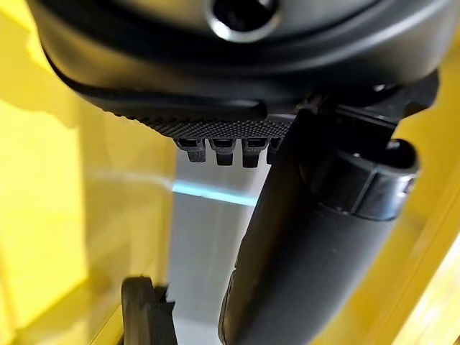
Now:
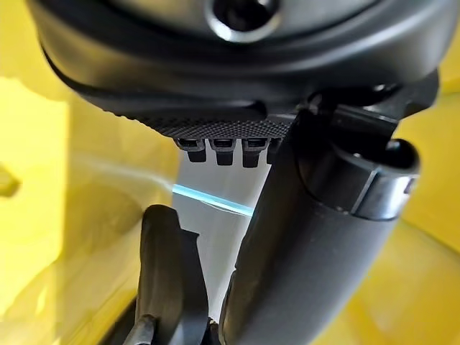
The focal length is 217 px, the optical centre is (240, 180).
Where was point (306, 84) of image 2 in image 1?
on the gripper
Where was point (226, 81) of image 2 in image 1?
on the gripper
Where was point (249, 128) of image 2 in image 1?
on the gripper
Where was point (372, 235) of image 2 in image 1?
on the gripper
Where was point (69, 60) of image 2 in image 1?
on the gripper
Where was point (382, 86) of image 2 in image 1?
on the gripper
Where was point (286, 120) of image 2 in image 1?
on the gripper
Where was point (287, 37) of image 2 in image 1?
on the gripper
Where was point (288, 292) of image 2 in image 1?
on the gripper
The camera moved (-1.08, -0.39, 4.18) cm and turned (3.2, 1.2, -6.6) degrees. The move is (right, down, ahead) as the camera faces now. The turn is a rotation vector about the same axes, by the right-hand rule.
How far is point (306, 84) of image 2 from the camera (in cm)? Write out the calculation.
Match in image 1: it moves with the camera, so can't triangulate
Depth ≈ 5.0 cm
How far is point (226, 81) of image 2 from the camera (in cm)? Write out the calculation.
Match in image 1: it moves with the camera, so can't triangulate
Depth ≈ 5.0 cm
